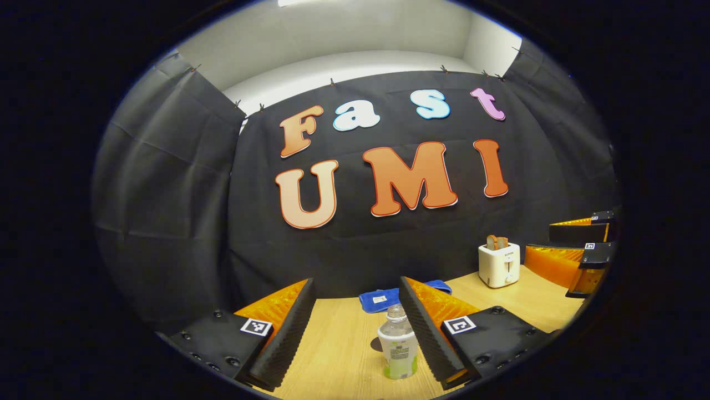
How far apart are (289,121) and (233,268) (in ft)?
3.243

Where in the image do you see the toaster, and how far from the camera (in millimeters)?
(499, 264), 410 millimeters

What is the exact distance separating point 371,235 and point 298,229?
299 mm

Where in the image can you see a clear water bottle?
(397, 349)

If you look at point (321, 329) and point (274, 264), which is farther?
point (274, 264)

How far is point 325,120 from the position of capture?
0.851m

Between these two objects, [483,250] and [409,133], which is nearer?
[483,250]

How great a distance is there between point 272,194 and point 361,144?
48.4 cm

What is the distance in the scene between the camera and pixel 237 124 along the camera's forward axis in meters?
0.960

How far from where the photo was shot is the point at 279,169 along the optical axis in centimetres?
81.1

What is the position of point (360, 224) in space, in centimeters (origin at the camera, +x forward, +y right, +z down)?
(66.8, 2.3, 9.3)

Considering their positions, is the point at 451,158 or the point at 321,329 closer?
the point at 321,329

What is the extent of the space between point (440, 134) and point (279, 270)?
3.297 ft

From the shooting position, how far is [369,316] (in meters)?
0.458

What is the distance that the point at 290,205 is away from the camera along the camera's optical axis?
0.730m

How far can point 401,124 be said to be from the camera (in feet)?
2.438

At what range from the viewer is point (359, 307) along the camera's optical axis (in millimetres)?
549

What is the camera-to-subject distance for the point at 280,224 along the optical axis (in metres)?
0.717

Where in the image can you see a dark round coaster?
[376,344]

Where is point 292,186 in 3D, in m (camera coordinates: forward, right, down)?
(0.754, -0.278, -0.085)

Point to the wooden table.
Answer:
[338, 355]
